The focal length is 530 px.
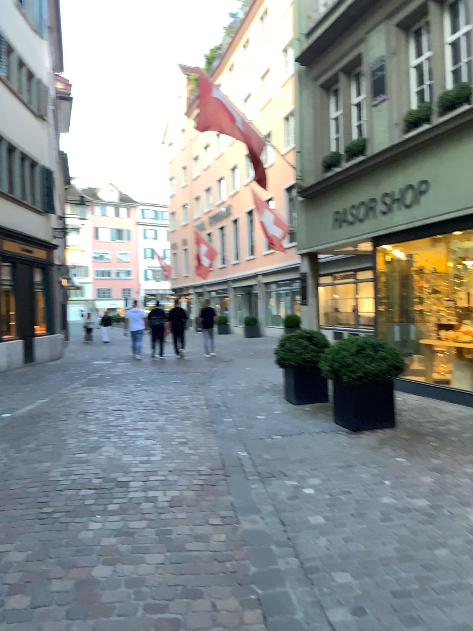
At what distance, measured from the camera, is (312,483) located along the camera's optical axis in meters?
3.91

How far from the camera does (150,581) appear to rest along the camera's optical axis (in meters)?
2.53

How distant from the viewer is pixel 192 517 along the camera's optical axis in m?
3.30

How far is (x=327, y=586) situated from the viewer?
2500mm

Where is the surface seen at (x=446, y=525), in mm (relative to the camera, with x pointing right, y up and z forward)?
(1247, -1282, 3115)

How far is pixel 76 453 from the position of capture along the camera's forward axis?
4590 mm

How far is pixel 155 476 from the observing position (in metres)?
4.06

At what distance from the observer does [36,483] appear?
12.8 feet

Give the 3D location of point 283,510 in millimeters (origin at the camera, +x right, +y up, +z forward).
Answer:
(312, -1315, 3430)

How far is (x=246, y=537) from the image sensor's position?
3.04m

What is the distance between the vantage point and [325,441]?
493cm

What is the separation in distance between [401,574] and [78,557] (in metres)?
1.64

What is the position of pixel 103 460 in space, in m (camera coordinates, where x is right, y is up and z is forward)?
(-1.10, -1.27, 4.40)

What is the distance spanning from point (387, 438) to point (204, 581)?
2.92 m
